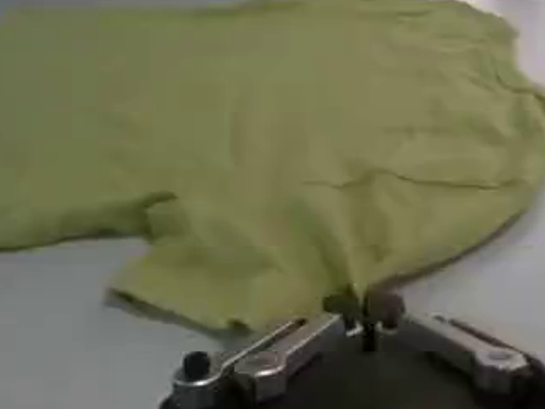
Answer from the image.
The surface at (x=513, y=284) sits 23.2 centimetres from the camera.
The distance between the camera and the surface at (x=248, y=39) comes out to 51.9 centimetres.
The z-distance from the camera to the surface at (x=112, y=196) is 32.1 centimetres.
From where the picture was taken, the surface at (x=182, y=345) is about 23.2 centimetres away.
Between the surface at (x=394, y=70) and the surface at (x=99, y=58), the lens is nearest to the surface at (x=394, y=70).
